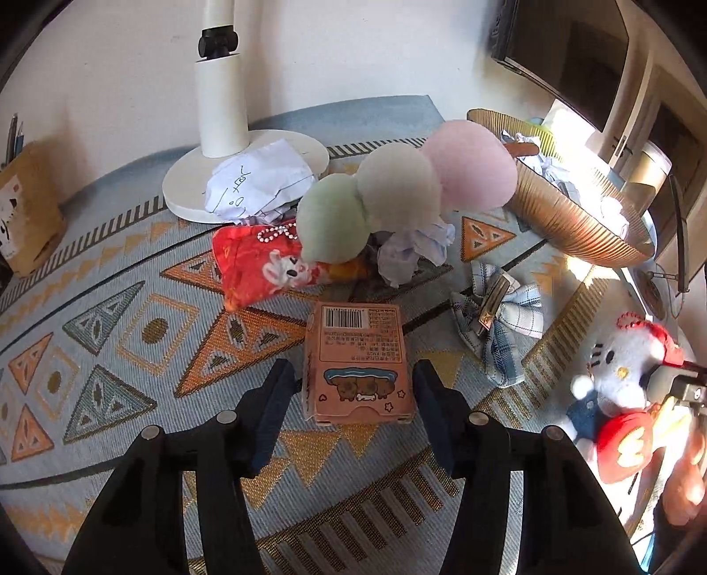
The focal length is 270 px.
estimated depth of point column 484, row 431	2.6 in
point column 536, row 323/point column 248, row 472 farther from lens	point column 536, row 323
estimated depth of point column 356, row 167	9.8 in
